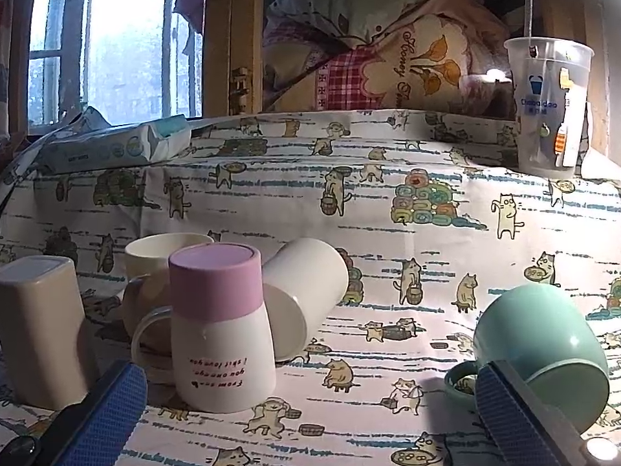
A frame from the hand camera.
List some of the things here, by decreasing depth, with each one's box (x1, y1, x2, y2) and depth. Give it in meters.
white cup: [263, 238, 349, 362]; 0.335 m
beige cup: [121, 233, 213, 356]; 0.301 m
pink and white mug: [132, 243, 276, 413]; 0.248 m
mint green mug: [446, 283, 609, 433]; 0.217 m

